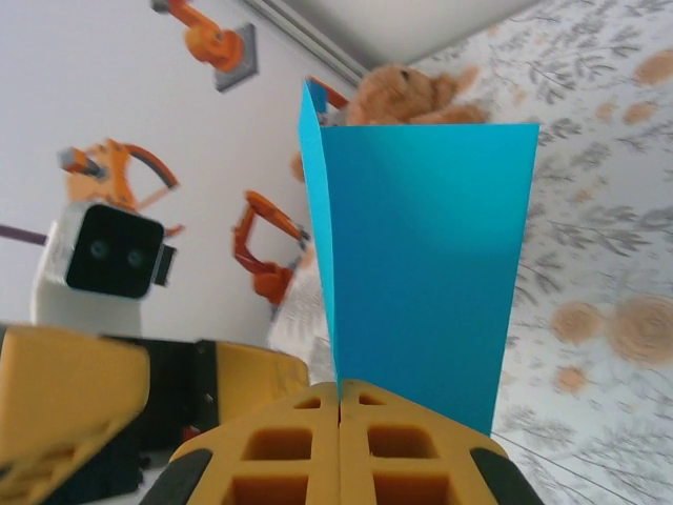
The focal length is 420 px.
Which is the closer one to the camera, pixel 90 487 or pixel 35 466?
pixel 35 466

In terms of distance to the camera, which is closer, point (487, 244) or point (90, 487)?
point (487, 244)

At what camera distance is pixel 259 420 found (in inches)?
2.88

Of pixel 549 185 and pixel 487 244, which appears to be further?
pixel 549 185

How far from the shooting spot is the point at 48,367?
111mm

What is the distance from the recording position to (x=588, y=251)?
11.35 inches

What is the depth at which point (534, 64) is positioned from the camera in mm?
411

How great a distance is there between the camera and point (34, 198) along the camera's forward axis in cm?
54.9

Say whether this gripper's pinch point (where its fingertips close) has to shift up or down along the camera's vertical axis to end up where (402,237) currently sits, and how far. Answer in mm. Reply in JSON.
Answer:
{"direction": "up", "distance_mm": 38}

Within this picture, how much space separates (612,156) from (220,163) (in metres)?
0.540

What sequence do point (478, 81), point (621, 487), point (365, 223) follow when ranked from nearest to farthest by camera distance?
point (365, 223)
point (621, 487)
point (478, 81)

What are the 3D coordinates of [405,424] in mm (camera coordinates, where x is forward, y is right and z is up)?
(72, 12, -30)

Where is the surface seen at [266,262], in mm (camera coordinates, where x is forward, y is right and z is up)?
(718, -123, -19)

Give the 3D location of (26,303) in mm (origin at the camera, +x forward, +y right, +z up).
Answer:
(544, -412, -69)

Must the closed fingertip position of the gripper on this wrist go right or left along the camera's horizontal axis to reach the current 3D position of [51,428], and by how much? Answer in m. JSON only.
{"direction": "left", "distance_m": 0.075}

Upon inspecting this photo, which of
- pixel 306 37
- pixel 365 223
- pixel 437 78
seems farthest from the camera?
pixel 306 37

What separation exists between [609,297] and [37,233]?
64.9cm

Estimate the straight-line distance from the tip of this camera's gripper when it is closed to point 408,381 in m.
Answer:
0.032

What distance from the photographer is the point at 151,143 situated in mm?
615

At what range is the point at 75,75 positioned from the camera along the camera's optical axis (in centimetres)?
56.1

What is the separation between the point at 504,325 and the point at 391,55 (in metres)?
0.740

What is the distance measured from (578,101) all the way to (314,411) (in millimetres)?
377

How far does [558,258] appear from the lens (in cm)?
30.5

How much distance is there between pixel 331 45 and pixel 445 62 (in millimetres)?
262

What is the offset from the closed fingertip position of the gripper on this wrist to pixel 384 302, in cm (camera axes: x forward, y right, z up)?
(2.1, 1.2, 2.0)

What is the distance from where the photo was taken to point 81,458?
0.119m

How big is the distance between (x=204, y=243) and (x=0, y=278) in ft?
0.864
